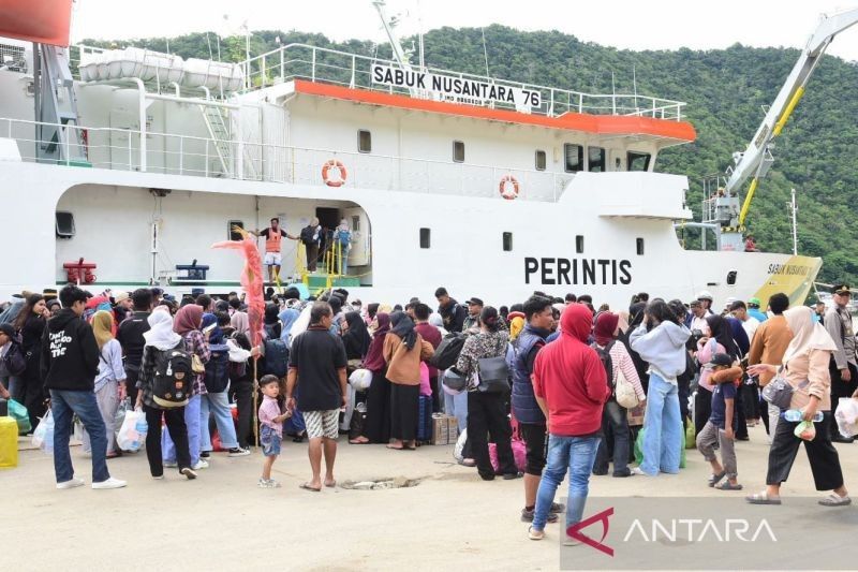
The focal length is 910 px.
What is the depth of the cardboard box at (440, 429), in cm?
1018.8
